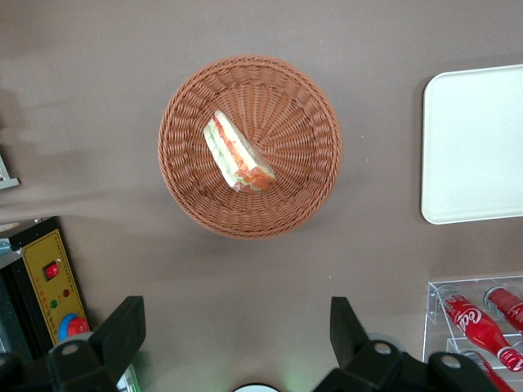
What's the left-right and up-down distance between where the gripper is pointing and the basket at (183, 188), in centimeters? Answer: 12.2 centimeters left and 1.0 centimeters up
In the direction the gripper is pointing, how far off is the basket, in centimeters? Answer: 38.2 centimeters
